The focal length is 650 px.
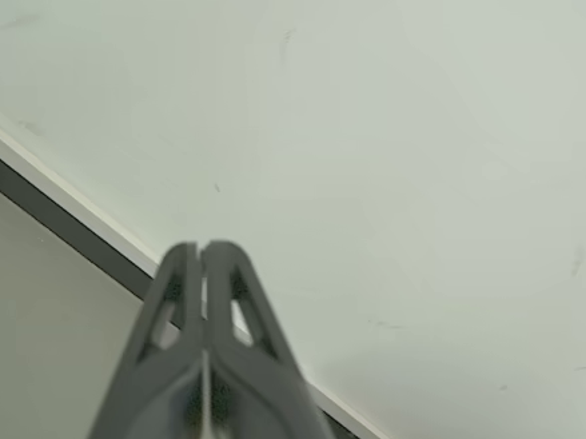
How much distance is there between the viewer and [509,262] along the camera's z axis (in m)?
0.785

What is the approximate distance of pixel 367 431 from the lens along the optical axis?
95.6 centimetres

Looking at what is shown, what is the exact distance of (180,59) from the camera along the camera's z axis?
2.097ft

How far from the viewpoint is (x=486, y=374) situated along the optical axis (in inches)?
34.99

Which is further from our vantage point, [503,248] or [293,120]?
[503,248]

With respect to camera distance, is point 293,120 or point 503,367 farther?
point 503,367

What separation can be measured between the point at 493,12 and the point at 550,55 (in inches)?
2.81

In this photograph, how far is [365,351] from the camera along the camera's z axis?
34.27 inches

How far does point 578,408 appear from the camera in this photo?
92.5 cm

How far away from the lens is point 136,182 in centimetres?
72.2

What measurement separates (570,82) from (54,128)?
1.711ft

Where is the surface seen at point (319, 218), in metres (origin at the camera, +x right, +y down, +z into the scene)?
(0.029, -0.001, 0.751)

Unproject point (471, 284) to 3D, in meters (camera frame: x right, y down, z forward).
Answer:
(0.207, 0.077, 0.804)

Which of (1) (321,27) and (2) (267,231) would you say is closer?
(1) (321,27)

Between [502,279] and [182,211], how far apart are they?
37.9 cm

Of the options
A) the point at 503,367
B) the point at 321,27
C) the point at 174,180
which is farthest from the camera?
the point at 503,367

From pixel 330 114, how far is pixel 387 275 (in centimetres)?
22.3

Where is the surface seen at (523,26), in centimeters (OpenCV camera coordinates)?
(20.9, -17.7, 62.9)

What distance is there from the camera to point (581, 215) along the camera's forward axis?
2.453 feet

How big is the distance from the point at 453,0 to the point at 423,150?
155mm

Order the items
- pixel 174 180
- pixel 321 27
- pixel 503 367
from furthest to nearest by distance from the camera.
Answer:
pixel 503 367 → pixel 174 180 → pixel 321 27

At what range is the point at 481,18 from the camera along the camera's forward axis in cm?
62.4

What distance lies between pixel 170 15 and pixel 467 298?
18.87 inches
